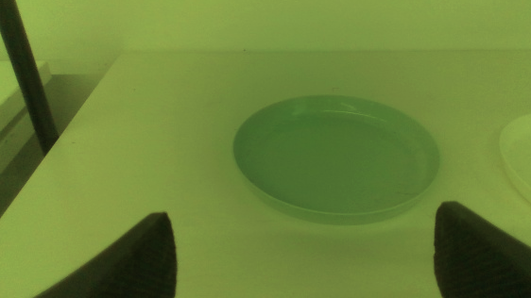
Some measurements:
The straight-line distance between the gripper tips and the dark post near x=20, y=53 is 14 in.
